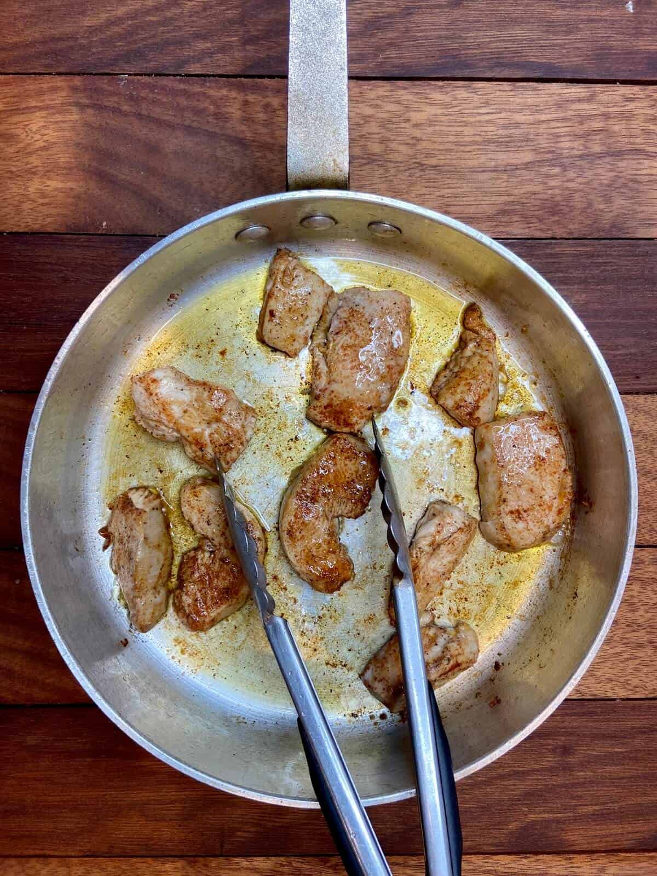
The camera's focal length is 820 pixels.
<question>So how far away from us is the spot at pixel x=212, y=610 in this picture?</question>
<answer>16.3 inches from the camera.</answer>
<question>So how far away from us is the browned chicken piece at x=324, y=506 in this picture?</question>
<answer>16.5 inches from the camera.</answer>
<question>Estimate the distance between the camera and the spot at pixel x=516, y=107.</question>
<answer>17.5 inches or so.</answer>
<question>Depth reading at the pan rim?</question>
<answer>15.1 inches.</answer>
